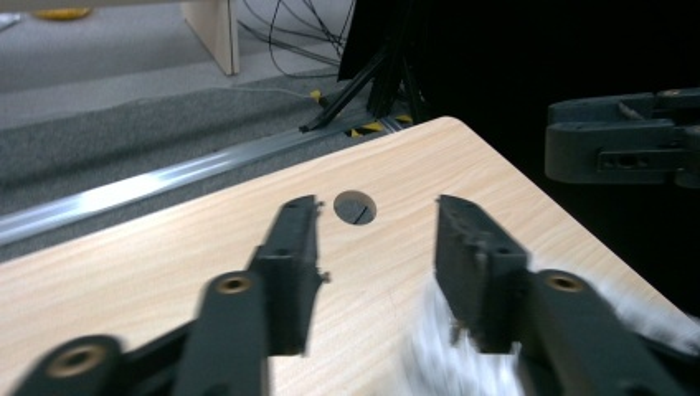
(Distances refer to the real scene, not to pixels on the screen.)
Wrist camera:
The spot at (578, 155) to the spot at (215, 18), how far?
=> 159.5 centimetres.
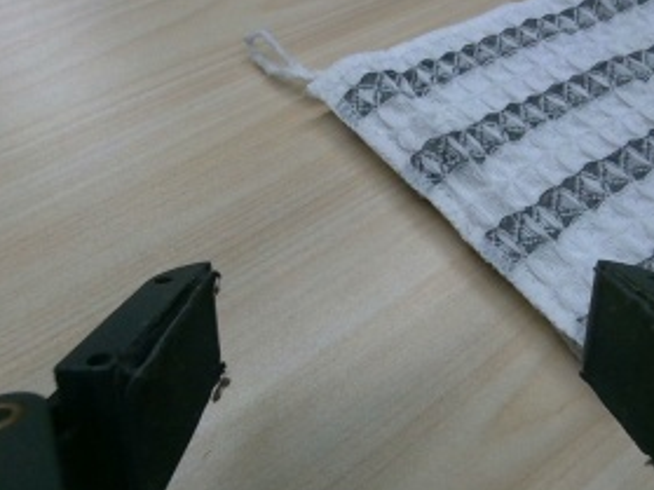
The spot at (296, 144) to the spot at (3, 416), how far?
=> 12.1 centimetres.
